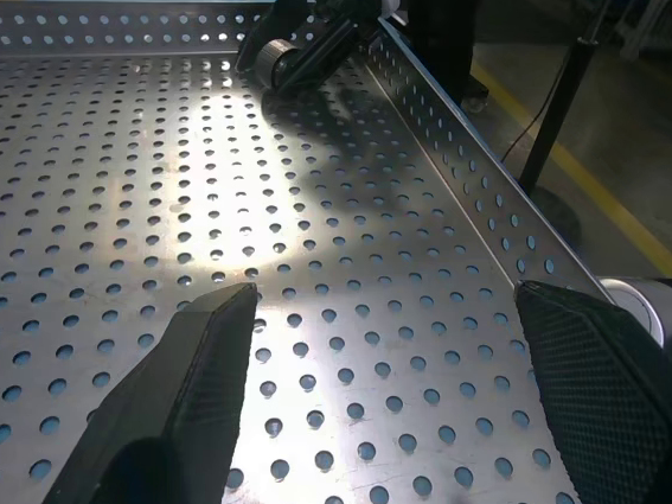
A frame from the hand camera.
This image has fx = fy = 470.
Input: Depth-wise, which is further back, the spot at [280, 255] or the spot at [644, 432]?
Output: spot at [280, 255]
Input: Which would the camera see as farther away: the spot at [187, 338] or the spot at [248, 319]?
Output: spot at [248, 319]
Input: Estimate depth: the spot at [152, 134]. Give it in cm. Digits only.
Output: 29.2
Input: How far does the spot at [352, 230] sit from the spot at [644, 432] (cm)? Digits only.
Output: 18.4
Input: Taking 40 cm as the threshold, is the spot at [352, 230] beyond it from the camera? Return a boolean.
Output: False
